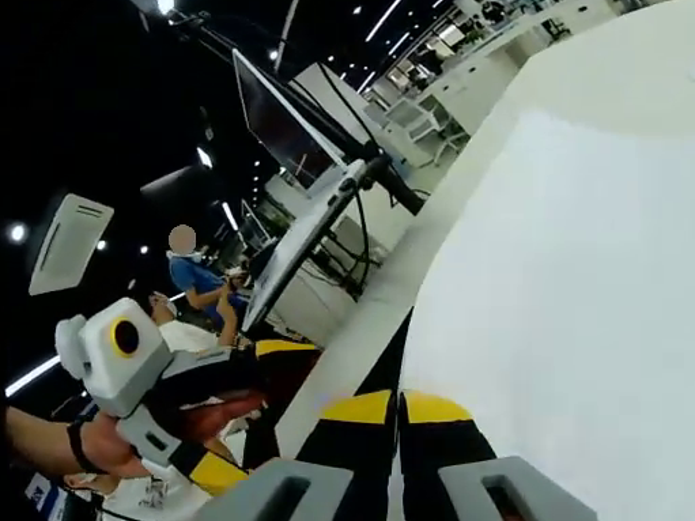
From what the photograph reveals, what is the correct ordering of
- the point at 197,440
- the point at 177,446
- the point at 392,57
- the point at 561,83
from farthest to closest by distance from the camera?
the point at 392,57 → the point at 561,83 → the point at 197,440 → the point at 177,446

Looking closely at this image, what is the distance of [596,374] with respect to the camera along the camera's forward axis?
3.68 inches

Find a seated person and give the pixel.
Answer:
(204, 278)

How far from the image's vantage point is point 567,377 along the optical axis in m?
0.105

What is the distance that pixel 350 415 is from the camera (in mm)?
88

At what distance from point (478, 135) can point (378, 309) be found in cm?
39.8

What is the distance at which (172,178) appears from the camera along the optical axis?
132.8cm

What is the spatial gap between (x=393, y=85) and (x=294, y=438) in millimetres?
5569

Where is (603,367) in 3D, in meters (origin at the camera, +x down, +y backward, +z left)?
(0.054, -0.093, -0.124)

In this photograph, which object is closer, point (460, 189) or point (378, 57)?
point (460, 189)

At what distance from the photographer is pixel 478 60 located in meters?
1.818

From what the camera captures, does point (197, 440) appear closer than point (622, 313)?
No

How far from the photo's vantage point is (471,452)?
61 mm

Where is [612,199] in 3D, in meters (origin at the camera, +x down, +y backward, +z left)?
(-0.047, -0.135, -0.185)

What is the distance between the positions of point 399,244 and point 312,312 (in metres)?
1.211

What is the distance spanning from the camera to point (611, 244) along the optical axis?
0.399 ft

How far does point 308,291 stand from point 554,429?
1478mm

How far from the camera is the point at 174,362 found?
0.635ft
